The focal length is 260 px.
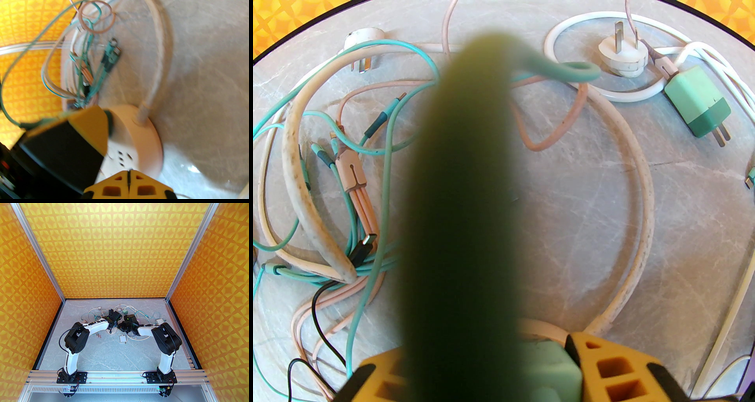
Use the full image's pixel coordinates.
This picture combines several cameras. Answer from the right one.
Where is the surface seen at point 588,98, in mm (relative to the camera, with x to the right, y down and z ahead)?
(56, -74, 156)

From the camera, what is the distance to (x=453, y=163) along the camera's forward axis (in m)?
0.150

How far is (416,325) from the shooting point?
13.3cm

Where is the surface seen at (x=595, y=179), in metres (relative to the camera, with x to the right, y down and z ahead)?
(0.053, -0.018, 0.145)

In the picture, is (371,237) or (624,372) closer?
(624,372)

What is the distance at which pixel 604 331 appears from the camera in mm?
125

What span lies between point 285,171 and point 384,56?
0.167 m

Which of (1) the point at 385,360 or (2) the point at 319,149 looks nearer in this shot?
(1) the point at 385,360

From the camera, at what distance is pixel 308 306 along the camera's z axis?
134 millimetres

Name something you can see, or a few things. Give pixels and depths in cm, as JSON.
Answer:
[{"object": "grey counter", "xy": [586, 196], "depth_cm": 14.4}]

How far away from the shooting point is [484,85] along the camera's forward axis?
0.159m

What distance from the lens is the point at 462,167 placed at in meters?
0.149

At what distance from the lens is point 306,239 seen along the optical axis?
0.147 metres

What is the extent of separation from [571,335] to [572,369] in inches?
0.91

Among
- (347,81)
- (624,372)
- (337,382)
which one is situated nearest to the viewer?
(624,372)

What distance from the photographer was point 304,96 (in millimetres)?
74

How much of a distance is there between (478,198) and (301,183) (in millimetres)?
93

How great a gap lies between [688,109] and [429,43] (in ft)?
0.664
